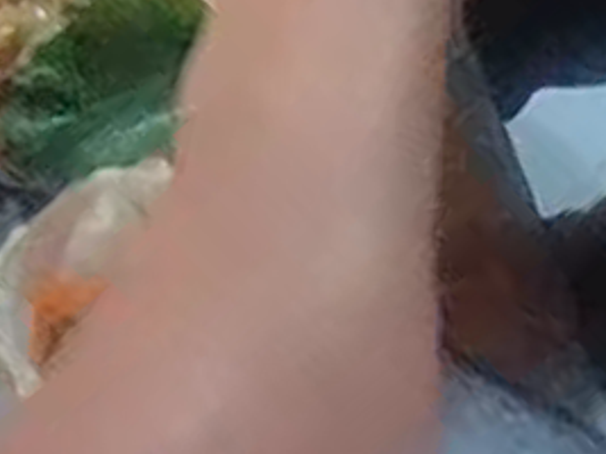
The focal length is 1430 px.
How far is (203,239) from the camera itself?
0.262 m

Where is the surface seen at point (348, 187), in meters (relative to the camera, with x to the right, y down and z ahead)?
(0.008, -0.007, 0.251)

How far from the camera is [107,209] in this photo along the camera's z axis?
0.347m

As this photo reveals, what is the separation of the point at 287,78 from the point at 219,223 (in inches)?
1.13

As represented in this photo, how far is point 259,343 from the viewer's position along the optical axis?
0.245 metres

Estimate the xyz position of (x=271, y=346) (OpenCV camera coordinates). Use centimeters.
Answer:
(-0.6, 2.0, 24.5)

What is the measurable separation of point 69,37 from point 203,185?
17.5 cm

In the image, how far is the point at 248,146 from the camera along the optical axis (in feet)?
0.856

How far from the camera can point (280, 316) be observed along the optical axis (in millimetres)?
246

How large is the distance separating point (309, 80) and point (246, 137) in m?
0.016

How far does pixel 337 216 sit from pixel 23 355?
118 millimetres

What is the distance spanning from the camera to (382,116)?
25.5 centimetres

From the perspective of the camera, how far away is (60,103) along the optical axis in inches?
16.86

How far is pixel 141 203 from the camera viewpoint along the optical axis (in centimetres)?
35.0

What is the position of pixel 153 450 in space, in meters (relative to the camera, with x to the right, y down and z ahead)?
(-0.025, 0.038, 0.239)

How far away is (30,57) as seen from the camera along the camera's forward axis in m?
0.429
